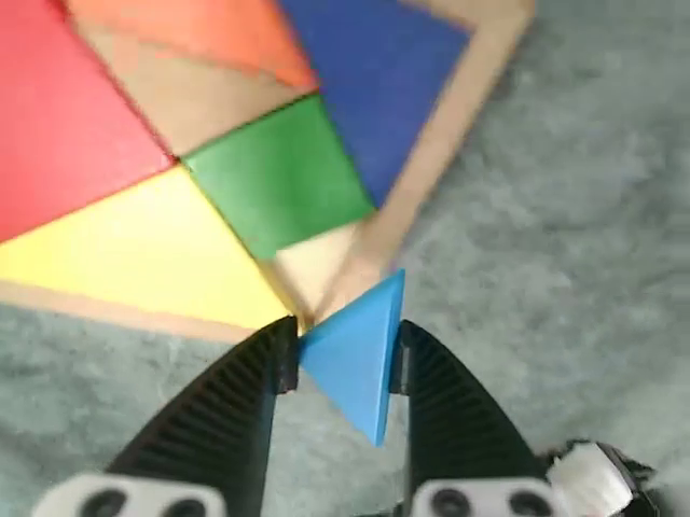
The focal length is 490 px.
| range to the green square | 0.125 m |
| required jaw opening for the green square | 0.038 m |
| the blue triangle depth | 0.116 m |
